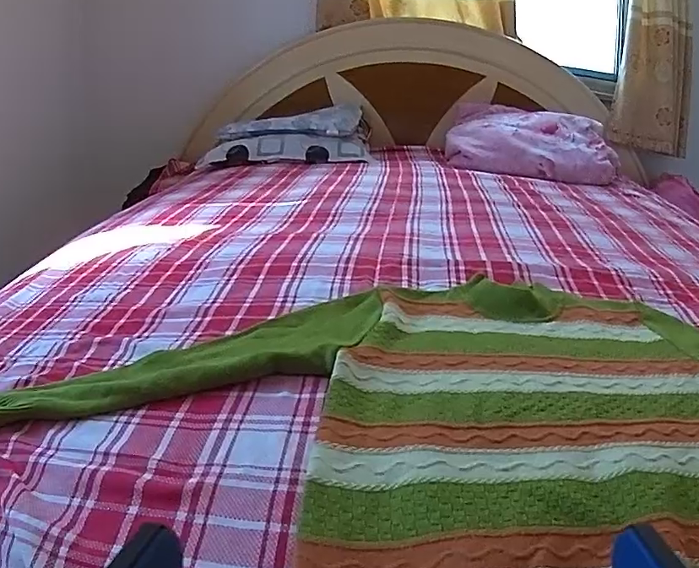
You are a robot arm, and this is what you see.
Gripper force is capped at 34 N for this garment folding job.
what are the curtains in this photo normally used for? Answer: They cover a window to block light and give privacy.
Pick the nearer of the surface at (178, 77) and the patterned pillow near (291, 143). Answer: Looks like the patterned pillow near (291, 143).
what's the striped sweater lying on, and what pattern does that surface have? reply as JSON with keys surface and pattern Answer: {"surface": "bed", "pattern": "plaid"}
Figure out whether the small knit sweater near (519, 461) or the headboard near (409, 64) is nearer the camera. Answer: Closer: the small knit sweater
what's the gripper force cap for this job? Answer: 34 N
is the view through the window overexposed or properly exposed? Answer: overexposed, washed out white
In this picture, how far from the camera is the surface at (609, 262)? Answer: Close to 78.5 centimeters.
